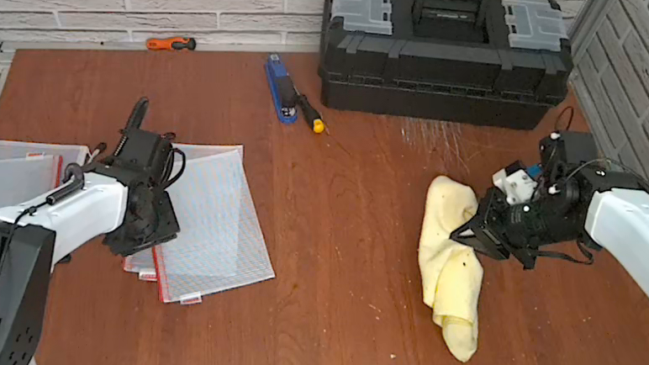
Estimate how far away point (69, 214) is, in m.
0.578
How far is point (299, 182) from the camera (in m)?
1.040
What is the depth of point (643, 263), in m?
0.549
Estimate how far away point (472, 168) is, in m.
1.061
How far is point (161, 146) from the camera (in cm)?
81.2
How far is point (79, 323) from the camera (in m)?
0.885
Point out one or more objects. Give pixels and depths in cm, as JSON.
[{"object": "black plastic toolbox", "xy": [476, 60], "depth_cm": 98.7}, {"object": "blue tool", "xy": [286, 100], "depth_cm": 109.1}, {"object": "black yellow screwdriver", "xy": [316, 124], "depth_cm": 108.7}]
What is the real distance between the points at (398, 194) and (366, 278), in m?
0.165
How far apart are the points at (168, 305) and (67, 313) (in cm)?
14.8
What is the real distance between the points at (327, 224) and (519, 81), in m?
0.391
